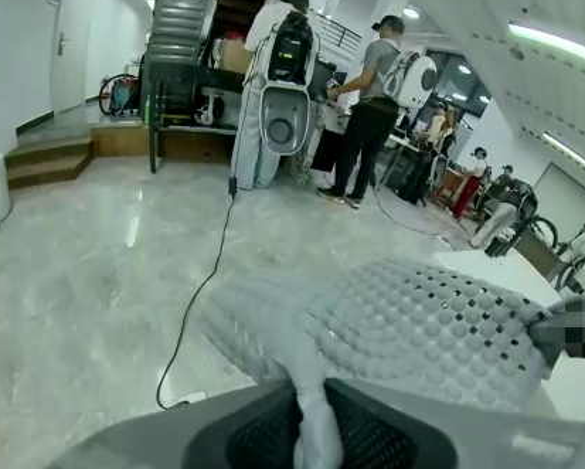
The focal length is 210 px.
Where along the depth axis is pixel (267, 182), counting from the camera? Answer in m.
1.83 m

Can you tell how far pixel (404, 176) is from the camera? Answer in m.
3.19 m

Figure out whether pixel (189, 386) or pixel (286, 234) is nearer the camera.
Pixel (189, 386)

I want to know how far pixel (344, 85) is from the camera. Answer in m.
1.56 m

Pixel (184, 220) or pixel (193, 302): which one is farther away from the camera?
Pixel (184, 220)

